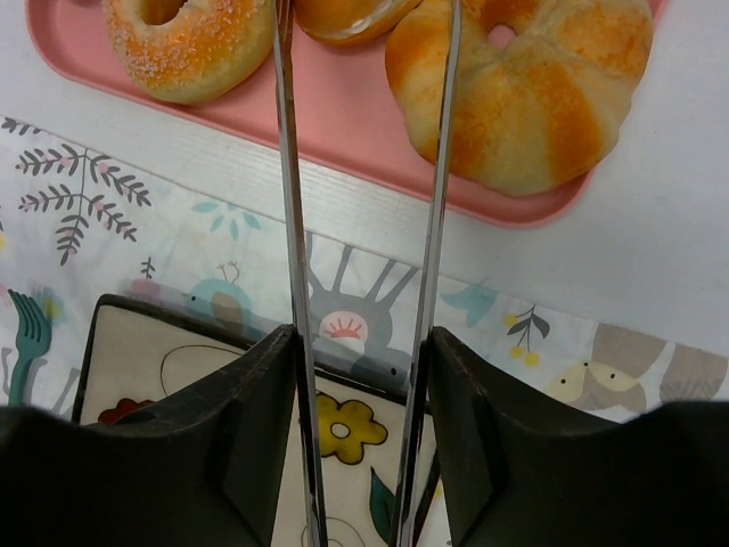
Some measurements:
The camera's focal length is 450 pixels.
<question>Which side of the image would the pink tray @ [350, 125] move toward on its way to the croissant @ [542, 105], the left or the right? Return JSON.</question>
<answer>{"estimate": "right"}</answer>
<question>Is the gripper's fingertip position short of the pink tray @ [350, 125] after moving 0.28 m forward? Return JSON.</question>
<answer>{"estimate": false}</answer>
